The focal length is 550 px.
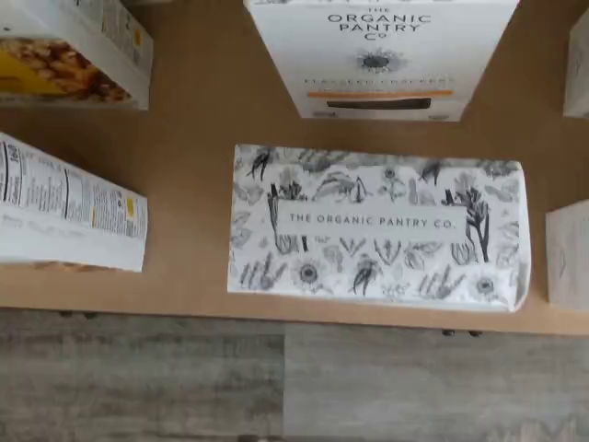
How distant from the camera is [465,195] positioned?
219mm

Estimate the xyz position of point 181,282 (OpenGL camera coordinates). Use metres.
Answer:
(-0.093, -0.039, -0.426)

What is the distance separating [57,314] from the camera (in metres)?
0.511

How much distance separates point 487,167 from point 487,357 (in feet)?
0.941

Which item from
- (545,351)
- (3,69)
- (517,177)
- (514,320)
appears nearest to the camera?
(517,177)

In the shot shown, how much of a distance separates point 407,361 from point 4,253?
1.063ft

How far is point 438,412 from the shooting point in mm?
462

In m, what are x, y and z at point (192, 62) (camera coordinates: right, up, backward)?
(-0.087, 0.135, -0.445)

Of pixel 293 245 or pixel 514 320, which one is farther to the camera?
pixel 514 320

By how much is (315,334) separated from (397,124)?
7.52 inches

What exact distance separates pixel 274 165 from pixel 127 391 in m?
0.342

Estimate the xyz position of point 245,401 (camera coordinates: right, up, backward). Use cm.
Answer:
(-4.9, -14.8, -48.2)

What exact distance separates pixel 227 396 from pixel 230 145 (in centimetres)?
21.7

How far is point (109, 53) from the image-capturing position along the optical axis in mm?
372

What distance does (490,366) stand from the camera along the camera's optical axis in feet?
1.513

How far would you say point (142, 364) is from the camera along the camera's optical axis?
1.630 feet

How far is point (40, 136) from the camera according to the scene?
45.2cm

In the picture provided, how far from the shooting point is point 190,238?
428mm

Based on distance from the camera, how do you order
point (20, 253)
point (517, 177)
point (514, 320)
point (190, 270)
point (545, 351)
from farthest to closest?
point (545, 351)
point (190, 270)
point (514, 320)
point (20, 253)
point (517, 177)

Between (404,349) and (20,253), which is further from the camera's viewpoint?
(404,349)

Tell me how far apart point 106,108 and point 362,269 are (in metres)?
0.308

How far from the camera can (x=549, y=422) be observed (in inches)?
17.72

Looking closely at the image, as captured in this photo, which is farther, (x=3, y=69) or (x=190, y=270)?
(x=190, y=270)
